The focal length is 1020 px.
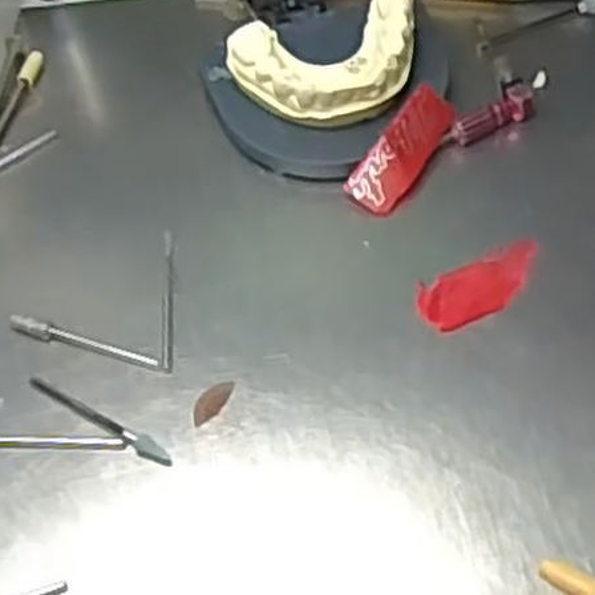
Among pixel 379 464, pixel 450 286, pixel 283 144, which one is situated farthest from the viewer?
pixel 283 144

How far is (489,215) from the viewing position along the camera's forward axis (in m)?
0.280

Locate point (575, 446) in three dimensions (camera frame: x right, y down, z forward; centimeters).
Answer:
(6.5, 3.5, 24.0)

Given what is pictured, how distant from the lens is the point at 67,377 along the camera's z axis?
0.260 meters

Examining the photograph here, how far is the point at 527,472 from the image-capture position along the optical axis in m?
0.237

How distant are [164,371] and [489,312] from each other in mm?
85

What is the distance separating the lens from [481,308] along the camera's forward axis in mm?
263

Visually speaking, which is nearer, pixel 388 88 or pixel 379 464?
pixel 379 464

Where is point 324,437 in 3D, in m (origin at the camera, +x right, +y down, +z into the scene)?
(0.007, 0.034, 0.245)

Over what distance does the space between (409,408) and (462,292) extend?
0.120 feet

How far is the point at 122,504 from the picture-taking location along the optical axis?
24.1 centimetres

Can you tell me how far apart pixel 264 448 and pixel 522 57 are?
0.152 meters

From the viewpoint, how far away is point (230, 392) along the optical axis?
254mm

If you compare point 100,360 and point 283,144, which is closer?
point 100,360

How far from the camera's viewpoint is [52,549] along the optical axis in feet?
0.777

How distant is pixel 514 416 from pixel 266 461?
61mm

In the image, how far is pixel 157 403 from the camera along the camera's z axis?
254mm

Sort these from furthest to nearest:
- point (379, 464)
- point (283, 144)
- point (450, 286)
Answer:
1. point (283, 144)
2. point (450, 286)
3. point (379, 464)

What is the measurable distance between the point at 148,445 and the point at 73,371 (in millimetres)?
30

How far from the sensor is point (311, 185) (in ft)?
0.952

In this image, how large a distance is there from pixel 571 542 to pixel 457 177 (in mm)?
111

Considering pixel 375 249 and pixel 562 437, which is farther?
pixel 375 249

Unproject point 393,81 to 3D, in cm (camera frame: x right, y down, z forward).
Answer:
(2.7, -6.0, 28.4)
